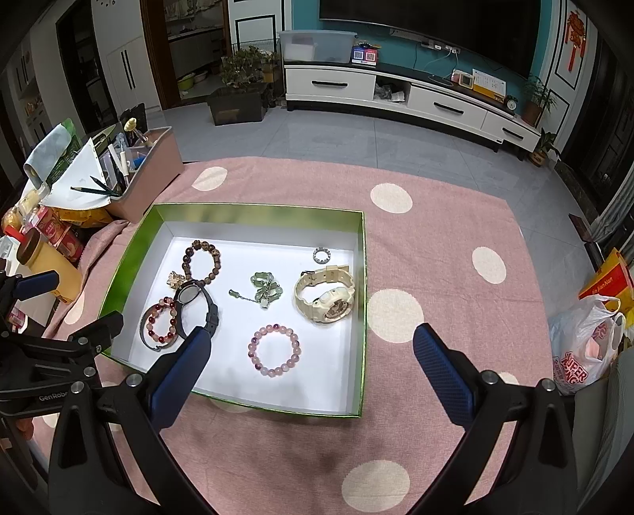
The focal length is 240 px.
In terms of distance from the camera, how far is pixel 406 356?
0.792 ft

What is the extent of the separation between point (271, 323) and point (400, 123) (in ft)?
5.697

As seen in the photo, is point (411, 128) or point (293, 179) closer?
point (293, 179)

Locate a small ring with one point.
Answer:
(321, 255)

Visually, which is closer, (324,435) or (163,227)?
(324,435)

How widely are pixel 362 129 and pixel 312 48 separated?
2.140ft

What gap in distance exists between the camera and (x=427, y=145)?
1.326m

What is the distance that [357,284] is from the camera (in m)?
0.251

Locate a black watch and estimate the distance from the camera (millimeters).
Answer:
(198,303), 273 millimeters

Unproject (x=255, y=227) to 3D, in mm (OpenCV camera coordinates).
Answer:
(-72, -37, 296)

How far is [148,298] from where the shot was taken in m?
0.272

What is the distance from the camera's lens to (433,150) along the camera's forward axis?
1.295 m

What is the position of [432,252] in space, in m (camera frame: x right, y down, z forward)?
(0.171, -0.007, 0.320)

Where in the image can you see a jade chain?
(264, 291)

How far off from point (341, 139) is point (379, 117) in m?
0.472

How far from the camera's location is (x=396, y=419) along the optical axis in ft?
0.663

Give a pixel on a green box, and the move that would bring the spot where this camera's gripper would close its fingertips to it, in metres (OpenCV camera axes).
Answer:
(363,285), offset (0.043, -0.011, 0.085)

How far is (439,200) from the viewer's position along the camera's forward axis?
0.380 meters

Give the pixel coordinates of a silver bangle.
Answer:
[161,325]

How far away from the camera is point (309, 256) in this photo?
311 millimetres

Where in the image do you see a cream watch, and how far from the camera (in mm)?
(325, 297), 236 mm

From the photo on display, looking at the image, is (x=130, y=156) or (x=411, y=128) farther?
(x=411, y=128)

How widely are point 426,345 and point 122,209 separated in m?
0.458
